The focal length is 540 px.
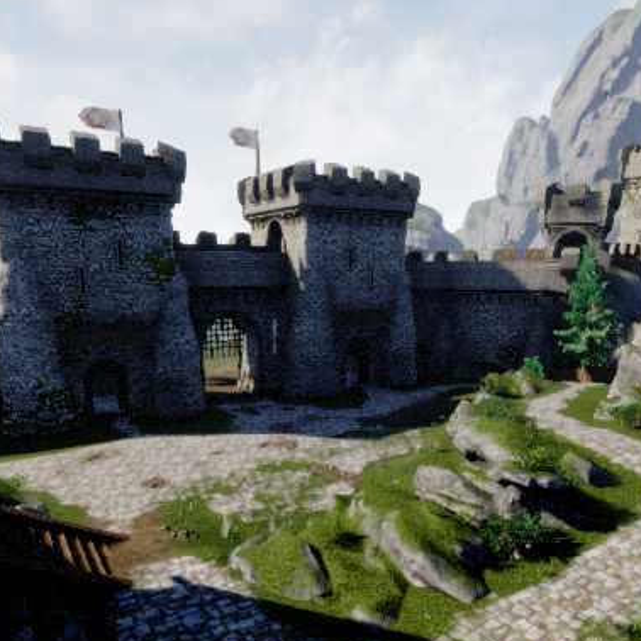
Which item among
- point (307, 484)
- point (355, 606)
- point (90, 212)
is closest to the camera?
point (355, 606)

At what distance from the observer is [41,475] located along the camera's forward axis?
976 inches

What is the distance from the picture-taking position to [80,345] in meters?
33.3

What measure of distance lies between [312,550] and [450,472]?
4.90 metres

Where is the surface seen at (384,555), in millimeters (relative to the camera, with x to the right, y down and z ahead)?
(1620, 5966, 13016)

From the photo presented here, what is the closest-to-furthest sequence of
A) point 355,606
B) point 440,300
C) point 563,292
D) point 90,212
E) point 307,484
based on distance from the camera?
point 355,606
point 307,484
point 90,212
point 563,292
point 440,300

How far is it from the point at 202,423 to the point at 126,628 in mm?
24169

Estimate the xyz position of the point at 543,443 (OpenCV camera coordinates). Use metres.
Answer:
(7.44, 4.13, 17.45)

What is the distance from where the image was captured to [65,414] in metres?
33.1

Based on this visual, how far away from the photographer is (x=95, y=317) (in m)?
34.6

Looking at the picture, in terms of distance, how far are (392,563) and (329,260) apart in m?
32.3

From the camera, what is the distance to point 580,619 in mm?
10447

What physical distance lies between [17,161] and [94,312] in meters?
8.98

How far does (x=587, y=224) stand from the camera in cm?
4909

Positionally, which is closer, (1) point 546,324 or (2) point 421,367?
(1) point 546,324

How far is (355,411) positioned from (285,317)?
37.8 ft

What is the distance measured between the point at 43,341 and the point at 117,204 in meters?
9.48

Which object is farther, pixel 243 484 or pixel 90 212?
pixel 90 212

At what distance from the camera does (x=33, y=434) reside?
3193 centimetres

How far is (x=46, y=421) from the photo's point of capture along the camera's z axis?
3229 cm

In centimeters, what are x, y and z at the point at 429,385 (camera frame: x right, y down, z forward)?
(943, 577, 4592)

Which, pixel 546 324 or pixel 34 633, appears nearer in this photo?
pixel 34 633

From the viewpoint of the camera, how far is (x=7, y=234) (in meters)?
32.0
